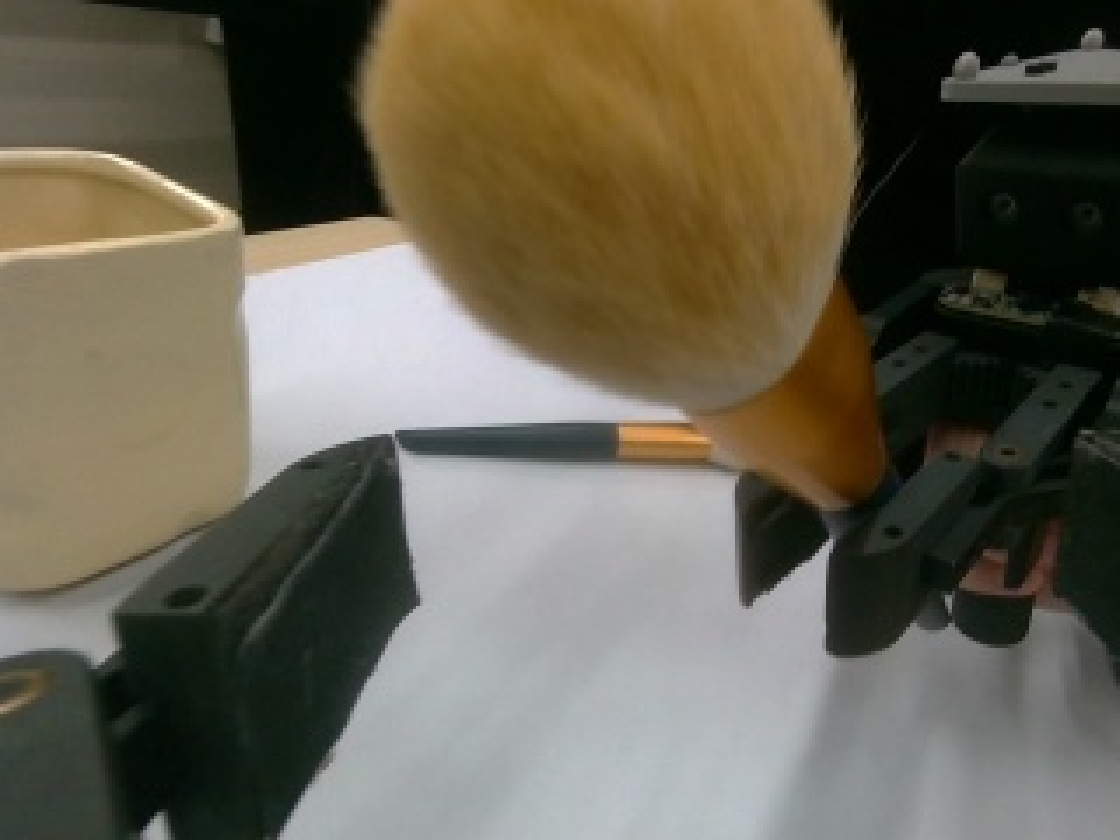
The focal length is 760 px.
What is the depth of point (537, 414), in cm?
38.3
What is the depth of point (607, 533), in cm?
31.3
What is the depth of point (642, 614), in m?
0.28
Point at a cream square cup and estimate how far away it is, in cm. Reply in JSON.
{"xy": [82, 400], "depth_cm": 20.1}
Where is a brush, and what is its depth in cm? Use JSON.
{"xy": [614, 138], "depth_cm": 5.3}
